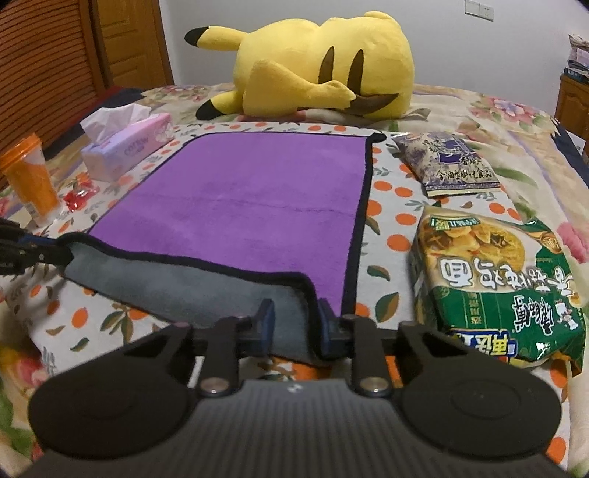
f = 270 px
Input: What's the length of the vector from the surface at (444, 192) to the surface at (412, 46)? Roughly is fine.
Output: The vector from the surface at (444, 192) to the surface at (412, 46) has a length of 1.39m.
Input: What's the length of the vector from the surface at (266, 112) to the surface at (137, 67)? Roughly is fine.
Output: The vector from the surface at (266, 112) to the surface at (137, 67) has a length of 1.53m.
Input: What's the length of the vector from the surface at (278, 368) to the surface at (360, 164)? Roughly is fine.
Output: The vector from the surface at (278, 368) to the surface at (360, 164) has a length of 0.25m.
Input: What's the extra depth of the surface at (266, 112) beyond the surface at (278, 368)? Roughly is fine.
Output: The camera's distance to the surface at (266, 112) is greater than its distance to the surface at (278, 368) by 0.34m.
